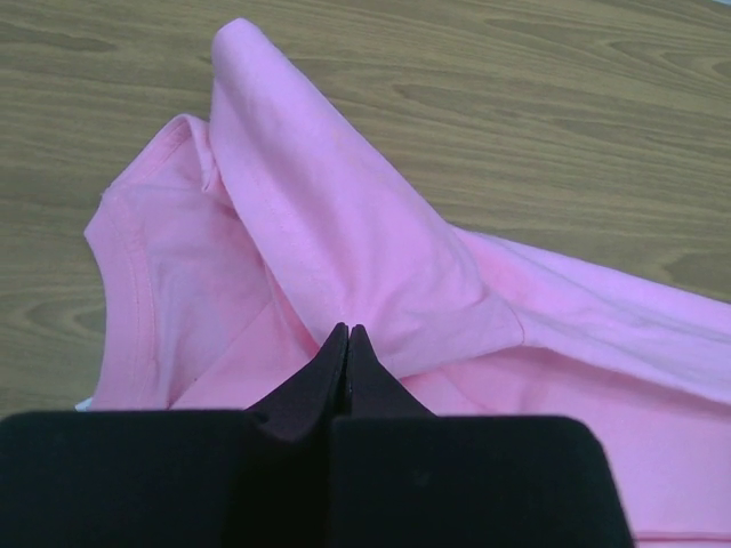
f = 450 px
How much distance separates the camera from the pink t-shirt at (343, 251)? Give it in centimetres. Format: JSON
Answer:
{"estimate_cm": 20.7}
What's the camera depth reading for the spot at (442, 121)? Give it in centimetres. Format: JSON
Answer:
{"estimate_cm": 29.5}
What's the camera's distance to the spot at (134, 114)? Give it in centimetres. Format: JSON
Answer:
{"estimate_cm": 26.1}
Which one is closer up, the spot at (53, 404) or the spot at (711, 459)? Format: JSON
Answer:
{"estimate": "spot at (53, 404)"}
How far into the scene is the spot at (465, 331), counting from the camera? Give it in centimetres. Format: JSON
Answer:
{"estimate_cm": 22.7}
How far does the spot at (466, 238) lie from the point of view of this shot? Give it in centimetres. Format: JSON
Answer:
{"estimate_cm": 26.2}
